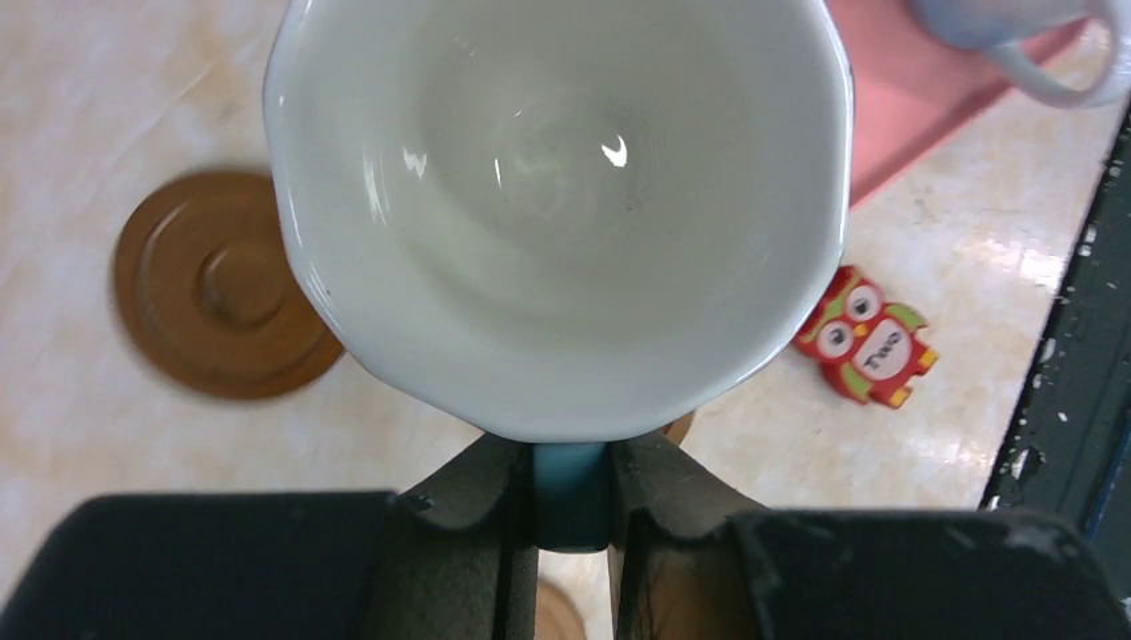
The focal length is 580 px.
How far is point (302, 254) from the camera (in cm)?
8.1
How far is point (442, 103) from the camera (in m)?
0.090
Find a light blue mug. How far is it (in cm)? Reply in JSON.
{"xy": [987, 30], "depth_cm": 28.2}
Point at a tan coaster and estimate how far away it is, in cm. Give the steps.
Pixel: (226, 327)
Edge pixels: (168, 183), (259, 398)
Apparent size = √((259 - 168)² + (398 - 183)²) = 233 px
True size ≈ 10.5 cm
Depth = focal length · true size / apparent size = 580 · 10.5 / 233 = 26.1 cm
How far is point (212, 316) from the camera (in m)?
0.264
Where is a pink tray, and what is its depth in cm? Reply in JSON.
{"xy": [928, 83], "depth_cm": 30.0}
